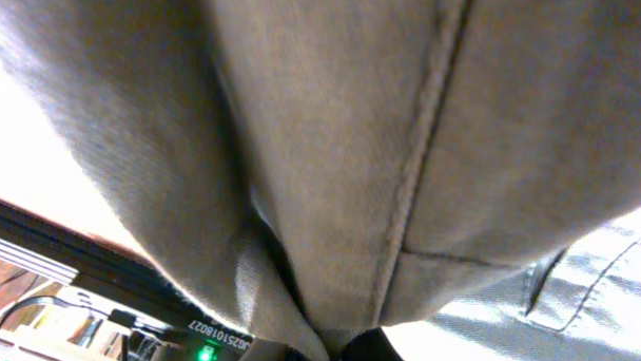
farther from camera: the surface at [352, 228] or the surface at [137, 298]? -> surface at [137, 298]
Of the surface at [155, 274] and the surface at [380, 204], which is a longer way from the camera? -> surface at [155, 274]
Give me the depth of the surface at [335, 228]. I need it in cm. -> 7
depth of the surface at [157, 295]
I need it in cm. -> 23
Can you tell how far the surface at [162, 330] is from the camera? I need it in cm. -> 24
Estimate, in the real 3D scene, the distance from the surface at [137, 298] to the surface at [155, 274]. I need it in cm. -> 2
